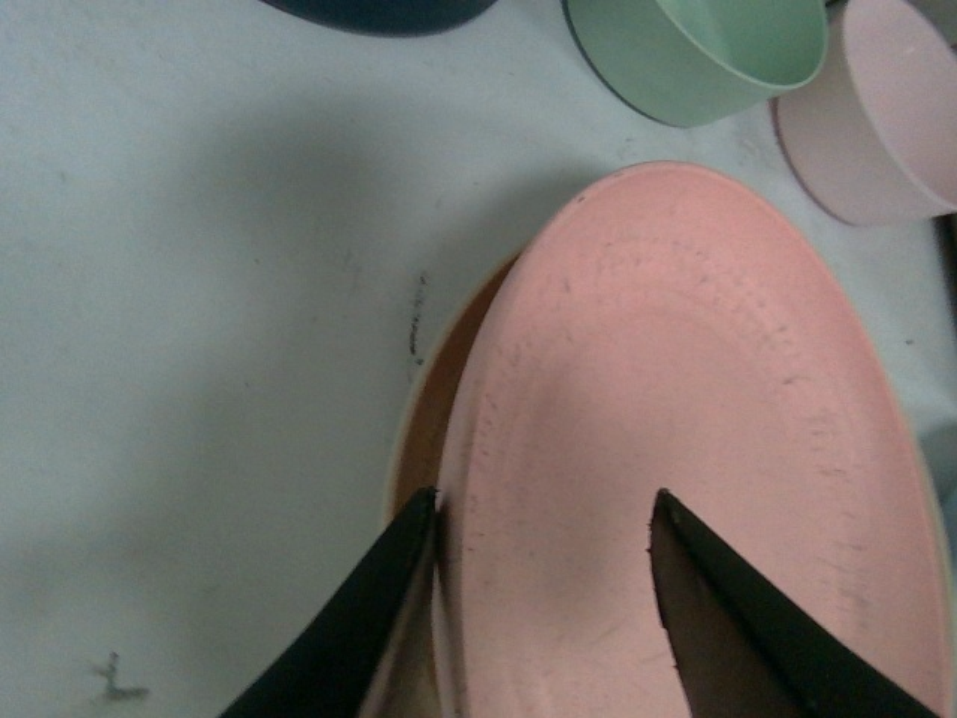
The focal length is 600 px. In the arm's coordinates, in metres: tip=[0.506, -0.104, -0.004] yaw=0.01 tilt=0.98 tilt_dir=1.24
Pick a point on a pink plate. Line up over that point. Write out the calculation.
Pink plate: pixel (669, 343)
Going straight down, the gripper lands at: (388, 531)
Error right in the image ≈ 0.080 m
Error up in the image ≈ 0.060 m
Image right, in the arm's axes = (cos(yaw), sin(yaw)) = (cos(0.01), sin(0.01)) = (1.000, 0.010)
Image up, in the arm's axes = (-sin(yaw), cos(yaw)) = (-0.010, 1.000)
Move = error right × image right + error up × image up = 0.080 × (1.000, 0.010) + 0.060 × (-0.010, 1.000) = (0.079, 0.061) m
New position = tip + move = (0.506, -0.104) + (0.079, 0.061) = (0.585, -0.043) m
Length of the move = √(0.079² + 0.061²) = 0.100 m
Lined up already (within 0.02 m)? 0.100 ≥ 0.02, so no
